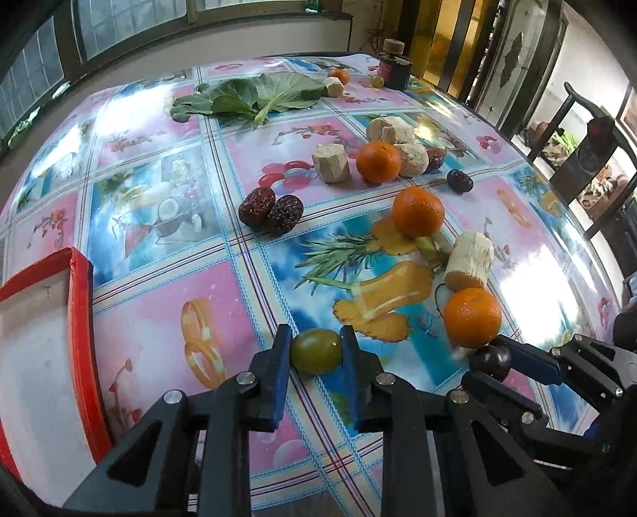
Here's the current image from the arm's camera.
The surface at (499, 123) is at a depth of 127.0 cm.
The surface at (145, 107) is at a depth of 20.0 cm.
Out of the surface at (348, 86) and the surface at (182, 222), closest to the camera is the surface at (182, 222).
